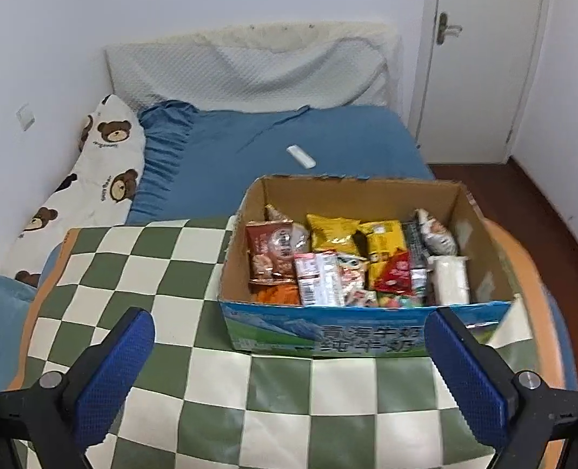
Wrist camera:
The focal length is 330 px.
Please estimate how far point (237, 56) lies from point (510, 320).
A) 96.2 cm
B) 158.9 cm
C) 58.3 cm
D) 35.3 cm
B

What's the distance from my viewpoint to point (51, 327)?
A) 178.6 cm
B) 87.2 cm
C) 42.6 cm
C

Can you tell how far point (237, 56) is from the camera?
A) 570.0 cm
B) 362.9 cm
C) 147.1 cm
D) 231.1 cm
C

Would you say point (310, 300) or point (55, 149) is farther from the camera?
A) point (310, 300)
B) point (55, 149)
B

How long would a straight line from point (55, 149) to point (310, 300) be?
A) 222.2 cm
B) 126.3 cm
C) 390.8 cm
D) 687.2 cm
B

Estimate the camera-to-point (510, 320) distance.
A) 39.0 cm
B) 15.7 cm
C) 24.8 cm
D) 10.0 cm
A

